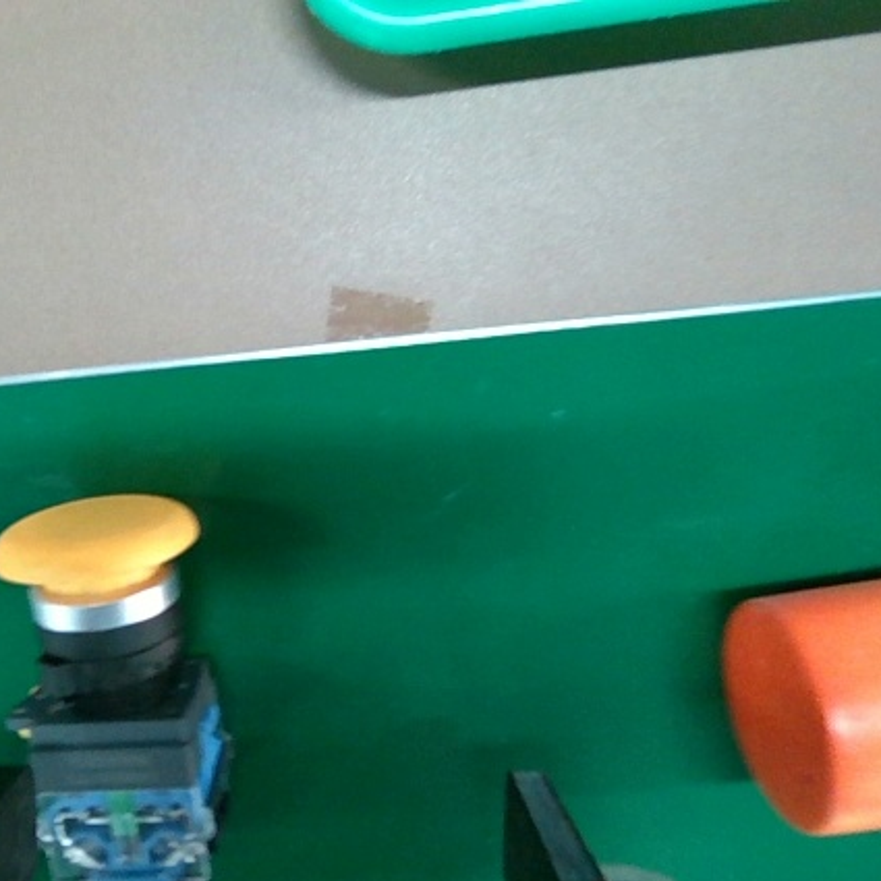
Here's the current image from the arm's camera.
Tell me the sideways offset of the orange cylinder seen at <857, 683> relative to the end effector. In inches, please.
right by 4 inches

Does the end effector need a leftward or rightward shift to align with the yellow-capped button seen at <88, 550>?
left

